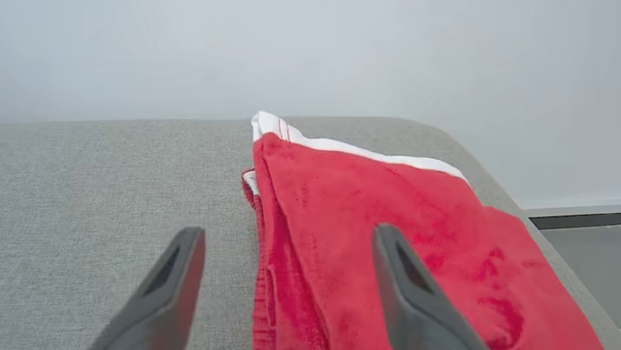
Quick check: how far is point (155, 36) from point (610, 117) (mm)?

About 739 mm apart.

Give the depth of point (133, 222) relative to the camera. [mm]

I'd estimate 291 mm.

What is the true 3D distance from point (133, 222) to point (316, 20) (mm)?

Straight line: 379 mm.

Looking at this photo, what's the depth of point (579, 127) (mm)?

734 mm.

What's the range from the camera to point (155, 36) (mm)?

Roughly 537 mm.

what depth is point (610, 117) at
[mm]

Estimated at 736 mm.

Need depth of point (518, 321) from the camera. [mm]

215 mm, roughly.

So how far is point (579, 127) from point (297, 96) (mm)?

Approximately 496 mm.

